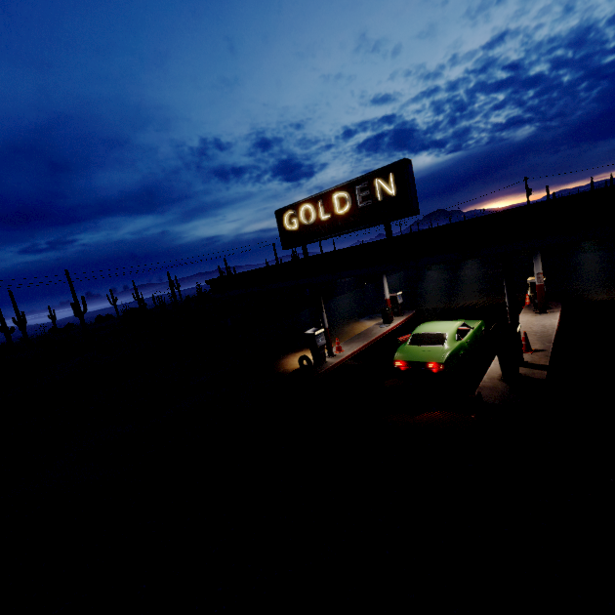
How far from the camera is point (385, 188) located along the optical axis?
9266 mm

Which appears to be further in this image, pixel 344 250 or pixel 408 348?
pixel 408 348

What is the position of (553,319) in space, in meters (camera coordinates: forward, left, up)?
(13.21, -10.30, -0.51)

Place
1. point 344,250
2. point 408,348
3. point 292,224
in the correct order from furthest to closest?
1. point 292,224
2. point 408,348
3. point 344,250

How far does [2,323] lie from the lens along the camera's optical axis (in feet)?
148

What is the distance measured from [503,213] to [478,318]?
39.5ft

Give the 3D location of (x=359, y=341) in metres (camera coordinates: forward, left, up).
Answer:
(16.07, -2.67, -1.73)

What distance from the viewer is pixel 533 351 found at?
10.4 m

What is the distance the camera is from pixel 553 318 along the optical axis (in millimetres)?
13302

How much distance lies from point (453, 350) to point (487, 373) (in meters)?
1.18

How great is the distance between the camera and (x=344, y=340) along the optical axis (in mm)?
17567

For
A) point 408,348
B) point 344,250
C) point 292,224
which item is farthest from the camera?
point 292,224

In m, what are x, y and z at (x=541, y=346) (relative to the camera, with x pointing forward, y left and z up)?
(10.81, -8.04, -1.33)

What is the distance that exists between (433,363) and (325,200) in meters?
6.38

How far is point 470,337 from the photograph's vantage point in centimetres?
1108

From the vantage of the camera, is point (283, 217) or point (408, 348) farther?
point (283, 217)

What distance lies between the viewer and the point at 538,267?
13.9 m

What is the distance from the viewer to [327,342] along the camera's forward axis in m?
14.3

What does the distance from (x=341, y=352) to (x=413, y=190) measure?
26.6ft

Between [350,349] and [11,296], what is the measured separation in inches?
2698

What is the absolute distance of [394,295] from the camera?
63.2 ft

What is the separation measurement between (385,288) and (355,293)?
14.2m
